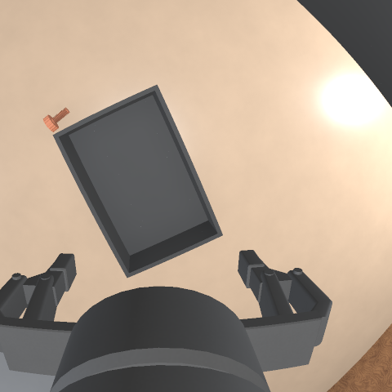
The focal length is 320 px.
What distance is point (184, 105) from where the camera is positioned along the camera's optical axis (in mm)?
433

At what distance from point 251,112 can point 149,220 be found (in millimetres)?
218

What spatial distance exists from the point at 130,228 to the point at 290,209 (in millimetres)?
254

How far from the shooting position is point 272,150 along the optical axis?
47.0cm

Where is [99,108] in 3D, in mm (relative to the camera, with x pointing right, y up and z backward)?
(-130, 120, -412)

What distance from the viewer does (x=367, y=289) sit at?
576 millimetres

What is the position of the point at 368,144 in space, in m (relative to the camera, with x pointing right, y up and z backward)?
(0.305, 0.088, -0.501)

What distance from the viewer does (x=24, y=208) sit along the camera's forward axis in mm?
422

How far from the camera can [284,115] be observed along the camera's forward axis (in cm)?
46.2

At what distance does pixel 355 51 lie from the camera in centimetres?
62.9

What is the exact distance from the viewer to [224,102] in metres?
0.441

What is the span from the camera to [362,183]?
1.689 feet

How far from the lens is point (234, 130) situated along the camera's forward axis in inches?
17.84

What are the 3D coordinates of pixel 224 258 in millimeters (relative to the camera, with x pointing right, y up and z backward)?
(45, -98, -496)
